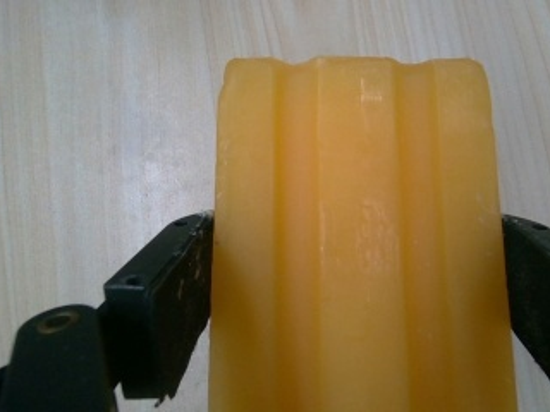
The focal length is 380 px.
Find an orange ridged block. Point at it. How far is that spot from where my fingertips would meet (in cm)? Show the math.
Where the fingertips would meet: at (345, 227), depth ≈ 11.2 cm
Orange ridged block: at (360, 325), depth ≈ 7.8 cm
Ahead = object depth − fingertip depth = 7.8 − 11.2 = -3.4 cm
Right of the fingertips ≈ 0.0 cm
Down from the fingertips ≈ 1.8 cm
Distance = √(ahead² + right² + down²) = √((-3.4)² + 0.0² + 1.8²) = 3.8 cm
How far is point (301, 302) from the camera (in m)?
0.080
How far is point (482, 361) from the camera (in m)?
0.079
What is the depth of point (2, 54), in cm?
18.9
